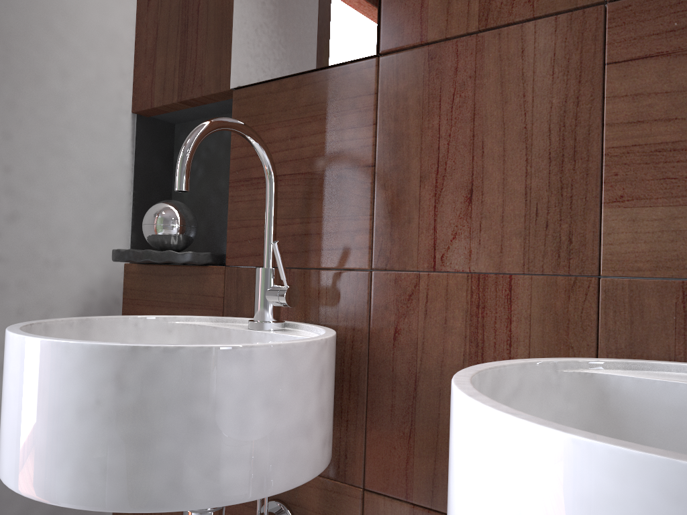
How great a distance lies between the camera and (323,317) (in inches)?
36.2

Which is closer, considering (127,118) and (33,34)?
(33,34)

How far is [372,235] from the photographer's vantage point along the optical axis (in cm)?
87

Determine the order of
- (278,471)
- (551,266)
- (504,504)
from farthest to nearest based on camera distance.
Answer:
(551,266), (278,471), (504,504)

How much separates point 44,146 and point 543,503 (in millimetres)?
1096

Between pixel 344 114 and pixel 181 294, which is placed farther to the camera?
pixel 181 294

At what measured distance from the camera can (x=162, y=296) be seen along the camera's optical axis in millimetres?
1167

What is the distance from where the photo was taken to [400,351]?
834 mm

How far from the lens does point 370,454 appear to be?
0.86 metres

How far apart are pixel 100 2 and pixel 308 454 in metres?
1.01

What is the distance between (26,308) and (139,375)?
0.63m

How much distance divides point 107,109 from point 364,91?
611mm

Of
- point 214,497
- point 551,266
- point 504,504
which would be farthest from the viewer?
point 551,266

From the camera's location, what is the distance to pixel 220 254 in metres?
1.12

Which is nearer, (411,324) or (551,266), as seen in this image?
(551,266)

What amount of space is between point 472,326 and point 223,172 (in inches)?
27.3

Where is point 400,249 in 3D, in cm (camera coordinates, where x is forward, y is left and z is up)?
(84, -8, 1)

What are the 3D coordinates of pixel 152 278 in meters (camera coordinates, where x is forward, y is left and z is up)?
(1.19, 0.38, -0.04)

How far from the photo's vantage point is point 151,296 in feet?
3.90

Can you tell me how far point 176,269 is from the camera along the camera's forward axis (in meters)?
1.14

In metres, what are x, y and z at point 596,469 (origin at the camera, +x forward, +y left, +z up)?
(0.29, -0.12, -0.10)

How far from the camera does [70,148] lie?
45.5 inches

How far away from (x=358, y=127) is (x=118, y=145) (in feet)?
1.97
